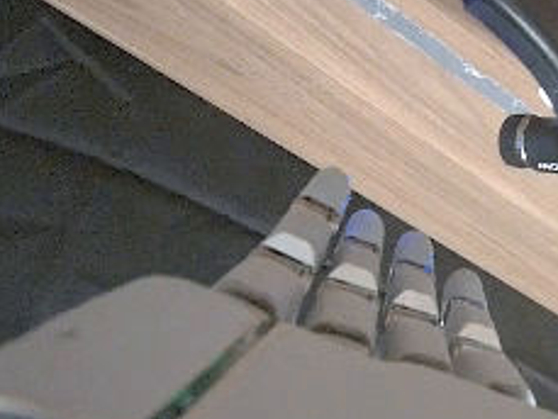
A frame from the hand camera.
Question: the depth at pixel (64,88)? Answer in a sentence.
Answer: The camera is 55.3 cm from pixel (64,88).

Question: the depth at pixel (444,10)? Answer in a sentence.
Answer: The camera is 27.9 cm from pixel (444,10).

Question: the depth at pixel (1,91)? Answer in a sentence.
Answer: The camera is 54.9 cm from pixel (1,91).

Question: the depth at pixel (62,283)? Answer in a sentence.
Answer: The camera is 51.3 cm from pixel (62,283).

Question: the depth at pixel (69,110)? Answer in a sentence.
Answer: The camera is 54.9 cm from pixel (69,110).

